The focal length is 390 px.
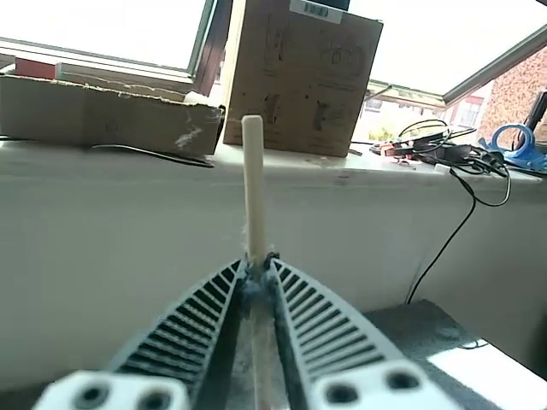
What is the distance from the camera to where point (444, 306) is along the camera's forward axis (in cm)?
79.2

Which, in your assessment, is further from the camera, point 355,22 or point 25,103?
point 355,22

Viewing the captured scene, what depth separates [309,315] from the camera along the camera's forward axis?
0.332 ft

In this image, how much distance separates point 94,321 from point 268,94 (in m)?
0.338

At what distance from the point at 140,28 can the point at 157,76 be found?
0.089 meters

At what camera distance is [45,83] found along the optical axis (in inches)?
12.68

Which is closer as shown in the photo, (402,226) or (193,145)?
(193,145)

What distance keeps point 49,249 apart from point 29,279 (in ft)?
0.118

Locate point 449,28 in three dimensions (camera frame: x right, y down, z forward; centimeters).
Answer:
(44.4, -45.2, 97.8)

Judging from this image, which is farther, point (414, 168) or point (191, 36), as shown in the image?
point (191, 36)

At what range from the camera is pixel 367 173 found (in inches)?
21.24

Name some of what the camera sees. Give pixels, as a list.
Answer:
- wooden chopstick (254,179)

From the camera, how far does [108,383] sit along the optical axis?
74mm

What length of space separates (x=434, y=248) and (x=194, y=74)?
0.546 meters

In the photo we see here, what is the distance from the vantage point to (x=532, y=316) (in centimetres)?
99.2

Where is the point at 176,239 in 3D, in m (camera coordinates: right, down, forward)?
(-0.111, 0.037, 0.442)

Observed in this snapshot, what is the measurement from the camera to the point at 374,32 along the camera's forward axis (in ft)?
1.660

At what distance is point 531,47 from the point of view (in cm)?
103.2
